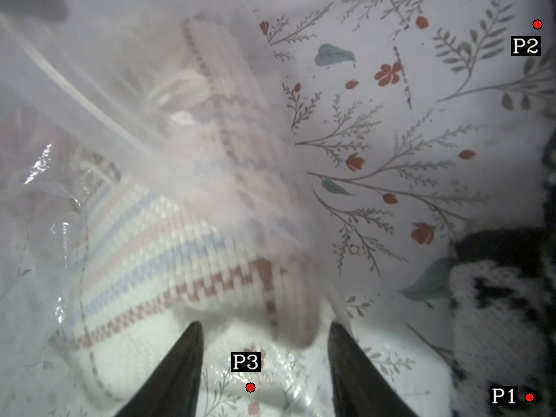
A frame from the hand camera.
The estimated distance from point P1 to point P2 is 6.8 inches.
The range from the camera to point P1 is 3.3 inches.
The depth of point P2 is 5.3 inches.
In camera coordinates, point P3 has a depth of 6.3 inches.
